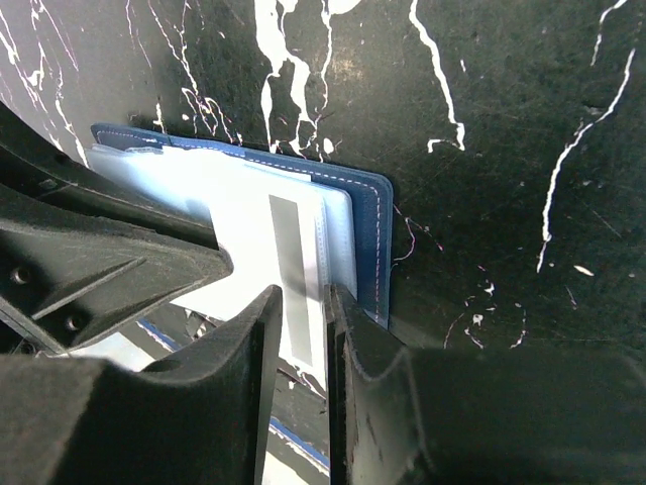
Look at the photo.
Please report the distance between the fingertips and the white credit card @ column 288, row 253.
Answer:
0.015 metres.
